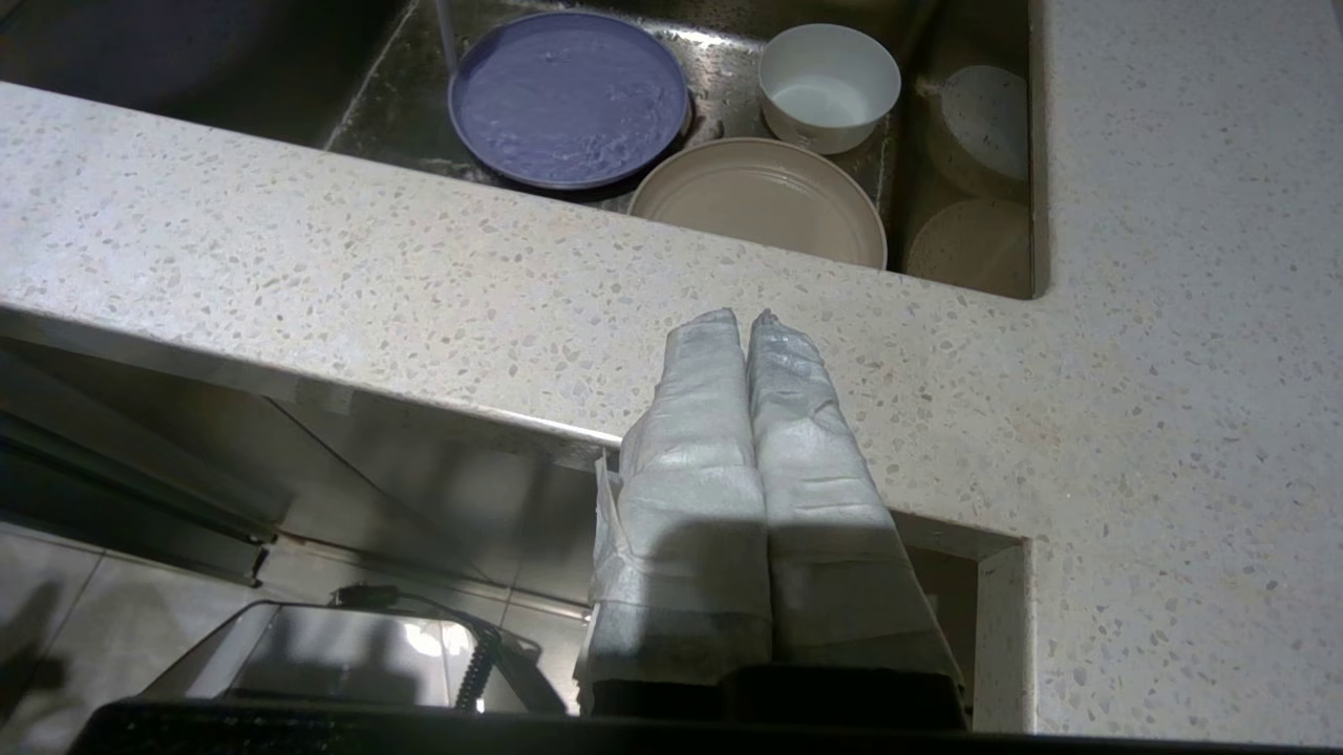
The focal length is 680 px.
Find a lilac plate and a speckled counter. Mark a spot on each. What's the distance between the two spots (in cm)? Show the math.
Lilac plate: pixel (568, 98), depth: about 57.2 cm
Speckled counter: pixel (1186, 421), depth: about 24.4 cm
Gap in the image plane: about 37.6 cm
Depth gap = 57.2 - 24.4 = 32.8 cm
Total distance = sqrt(gap in the image plane^2 + depth gap^2) = sqrt(37.6^2 + 32.8^2) = 49.9 cm
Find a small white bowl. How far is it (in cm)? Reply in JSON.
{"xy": [830, 87], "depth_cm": 60.0}
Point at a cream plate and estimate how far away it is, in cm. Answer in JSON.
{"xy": [762, 199], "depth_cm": 54.5}
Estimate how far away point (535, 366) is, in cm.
24.2
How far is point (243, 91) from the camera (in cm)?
46.9
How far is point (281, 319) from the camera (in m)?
0.246
